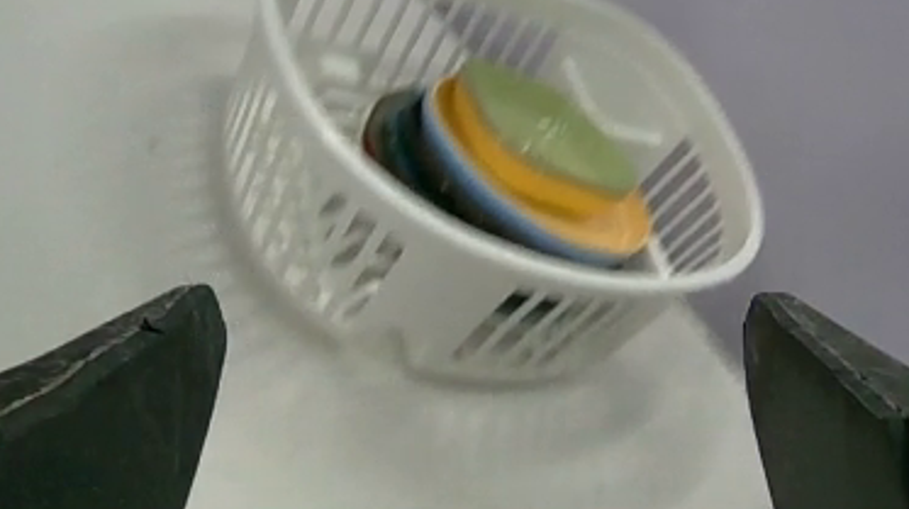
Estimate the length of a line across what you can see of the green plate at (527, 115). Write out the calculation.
True size ~ 15.8 cm
Opposite edges: (461, 69), (633, 189)
Size in pixels = sqrt((633 - 461)**2 + (189 - 69)**2) = 210 px
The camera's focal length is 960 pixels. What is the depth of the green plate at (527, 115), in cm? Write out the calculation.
Depth = focal length * true size / size in pixels = 960 * 15.8 / 210 = 72.2 cm
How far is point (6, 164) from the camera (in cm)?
61.2
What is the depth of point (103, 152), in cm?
66.2
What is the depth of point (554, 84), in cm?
86.6
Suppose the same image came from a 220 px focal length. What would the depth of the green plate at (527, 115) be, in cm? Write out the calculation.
Depth = focal length * true size / size in pixels = 220 * 15.8 / 210 = 16.6 cm
